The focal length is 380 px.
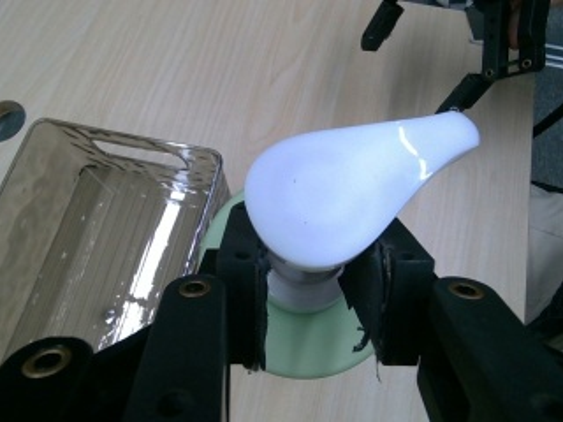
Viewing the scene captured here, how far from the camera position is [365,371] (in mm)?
299

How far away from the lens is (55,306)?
31.8 cm

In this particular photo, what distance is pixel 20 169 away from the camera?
285 millimetres

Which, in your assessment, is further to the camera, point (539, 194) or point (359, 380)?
point (539, 194)

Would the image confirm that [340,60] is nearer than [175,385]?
No

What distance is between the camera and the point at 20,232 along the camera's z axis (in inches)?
11.82

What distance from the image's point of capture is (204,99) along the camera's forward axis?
0.387m

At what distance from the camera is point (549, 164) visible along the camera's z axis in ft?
3.542

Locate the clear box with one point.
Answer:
(120, 148)

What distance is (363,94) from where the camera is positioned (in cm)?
38.9

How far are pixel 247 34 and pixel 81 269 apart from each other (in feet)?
0.966

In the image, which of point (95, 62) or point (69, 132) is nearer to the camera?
point (69, 132)

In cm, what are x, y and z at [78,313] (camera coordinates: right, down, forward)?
(-17.1, 8.7, 31.6)

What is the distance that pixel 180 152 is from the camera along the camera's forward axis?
0.289 m

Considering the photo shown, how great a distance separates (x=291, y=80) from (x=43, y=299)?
1.017ft

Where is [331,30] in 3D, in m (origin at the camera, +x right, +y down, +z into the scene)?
(0.055, -0.198, 0.419)

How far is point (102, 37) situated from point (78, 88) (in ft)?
0.228

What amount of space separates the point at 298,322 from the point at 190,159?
7.81 inches
